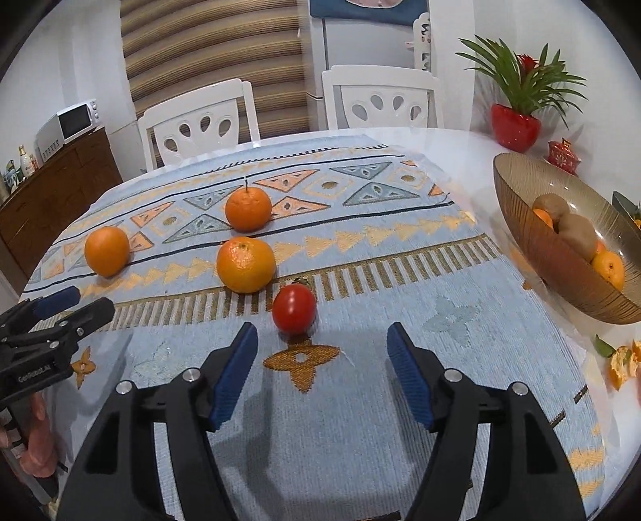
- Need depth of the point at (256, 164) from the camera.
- approx. 34.2 cm
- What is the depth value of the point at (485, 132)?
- approx. 56.9 cm
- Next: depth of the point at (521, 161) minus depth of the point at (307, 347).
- approx. 8.1 cm
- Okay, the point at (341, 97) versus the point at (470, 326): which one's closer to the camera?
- the point at (470, 326)
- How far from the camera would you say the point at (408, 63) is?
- approx. 82.1 cm
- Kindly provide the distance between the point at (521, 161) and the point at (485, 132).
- approx. 51.1 cm
